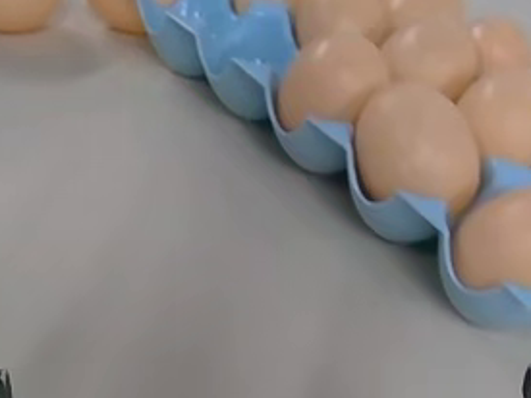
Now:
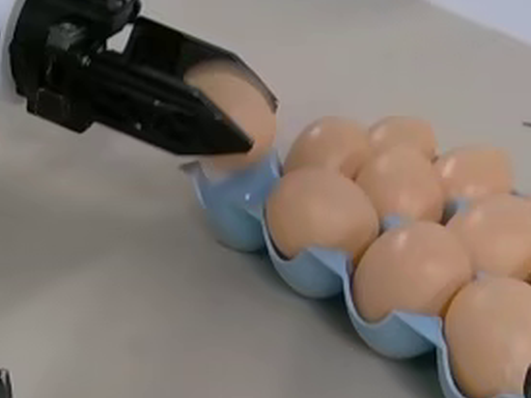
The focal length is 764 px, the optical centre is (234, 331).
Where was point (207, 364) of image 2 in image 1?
[133, 169]
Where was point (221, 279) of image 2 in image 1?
[161, 99]
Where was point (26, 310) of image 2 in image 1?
out of view
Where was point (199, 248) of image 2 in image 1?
[146, 72]
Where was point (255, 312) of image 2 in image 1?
[190, 129]
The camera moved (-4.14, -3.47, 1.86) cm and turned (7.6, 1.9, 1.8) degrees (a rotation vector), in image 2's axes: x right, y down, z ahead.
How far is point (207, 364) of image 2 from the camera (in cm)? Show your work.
Match in image 1: (133, 169)
Lens distortion: small
Without the rotation = (133, 169) rotated by (-7.6, -1.9, -1.8) degrees = (106, 276)
Shift in x = 106 - 207 = -101 px
Pixels from centre = 106 - 234 = -128 px
Depth = (focal length * move right - pixels from centre * move ahead) / shift = (764 * (-4.14) - (-128) * 1.86) / (-101) = (-3162.96 - (-238.08)) / (-101) = -2924.88 / (-101) = 29.0 cm
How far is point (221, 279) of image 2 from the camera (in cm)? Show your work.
Match in image 1: (161, 99)
Lens distortion: small
Without the rotation = (161, 99) rotated by (-7.6, -1.9, -1.8) degrees = (132, 208)
Shift in x = 132 - 221 = -89 px
Pixels from centre = 132 - 234 = -102 px
Depth = (focal length * move right - pixels from centre * move ahead) / shift = (764 * (-4.14) - (-102) * 1.86) / (-89) = (-3162.96 - (-189.72)) / (-89) = -2973.24 / (-89) = 33.4 cm
